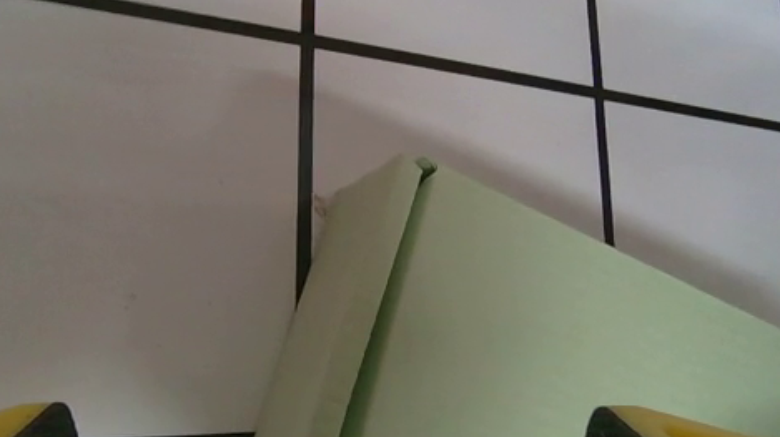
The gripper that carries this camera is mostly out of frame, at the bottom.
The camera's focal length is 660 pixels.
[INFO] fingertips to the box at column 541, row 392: 0.06 m
